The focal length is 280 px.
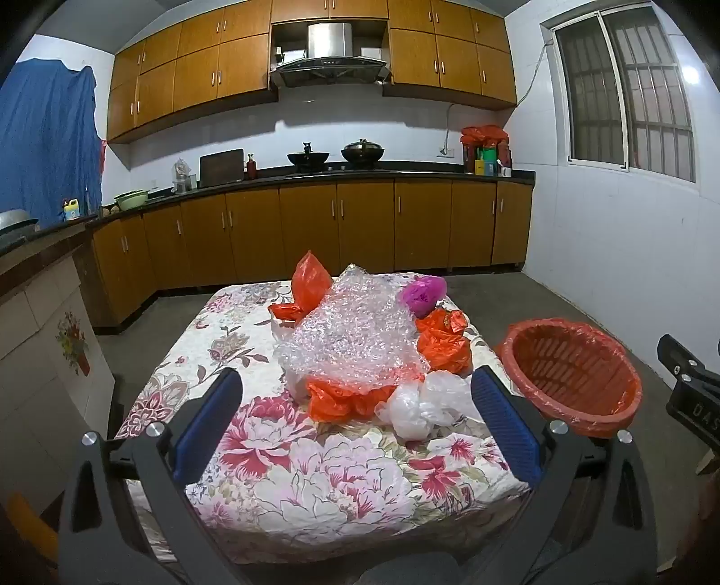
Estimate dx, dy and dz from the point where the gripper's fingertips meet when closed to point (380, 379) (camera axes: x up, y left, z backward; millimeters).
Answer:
(-58, -24, -159)

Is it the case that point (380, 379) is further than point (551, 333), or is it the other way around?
point (551, 333)

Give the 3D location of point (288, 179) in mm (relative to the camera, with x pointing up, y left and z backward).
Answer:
(741, 455, -1646)

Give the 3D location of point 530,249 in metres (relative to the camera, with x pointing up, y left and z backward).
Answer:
(0.369, -1.424, -1.951)

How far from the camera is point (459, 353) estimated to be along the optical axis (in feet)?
1.111

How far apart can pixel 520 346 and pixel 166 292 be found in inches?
93.58

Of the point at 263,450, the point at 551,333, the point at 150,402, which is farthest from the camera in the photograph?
the point at 551,333

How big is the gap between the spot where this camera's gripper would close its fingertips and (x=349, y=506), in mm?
171

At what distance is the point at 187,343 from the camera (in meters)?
0.439

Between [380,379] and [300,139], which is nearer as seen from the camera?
[380,379]

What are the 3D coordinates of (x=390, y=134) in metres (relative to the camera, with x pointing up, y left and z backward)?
(1.352, -0.275, -2.060)

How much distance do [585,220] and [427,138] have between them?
147.3cm

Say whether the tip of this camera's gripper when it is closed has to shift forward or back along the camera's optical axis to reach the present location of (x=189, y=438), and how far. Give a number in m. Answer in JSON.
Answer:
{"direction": "back", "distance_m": 0.067}

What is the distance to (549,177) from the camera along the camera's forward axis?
5.129 feet

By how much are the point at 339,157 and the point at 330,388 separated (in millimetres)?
2194

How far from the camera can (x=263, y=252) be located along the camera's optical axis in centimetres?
181.9

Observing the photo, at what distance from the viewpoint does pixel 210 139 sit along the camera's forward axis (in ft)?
6.219

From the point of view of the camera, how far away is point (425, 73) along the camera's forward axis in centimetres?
154.5

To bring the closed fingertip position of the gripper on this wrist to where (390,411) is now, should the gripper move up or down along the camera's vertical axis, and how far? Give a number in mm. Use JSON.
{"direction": "down", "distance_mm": 89}

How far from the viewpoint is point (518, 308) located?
1532 millimetres

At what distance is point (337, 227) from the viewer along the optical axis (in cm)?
180.6

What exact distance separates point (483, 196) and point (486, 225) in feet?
0.745

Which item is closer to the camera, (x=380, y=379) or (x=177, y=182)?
(x=380, y=379)

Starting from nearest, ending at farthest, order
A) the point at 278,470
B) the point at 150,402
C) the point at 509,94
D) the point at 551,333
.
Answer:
1. the point at 278,470
2. the point at 150,402
3. the point at 551,333
4. the point at 509,94

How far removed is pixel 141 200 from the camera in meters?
1.772

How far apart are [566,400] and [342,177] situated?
167.2 centimetres

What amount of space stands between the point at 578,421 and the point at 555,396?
11.45 inches
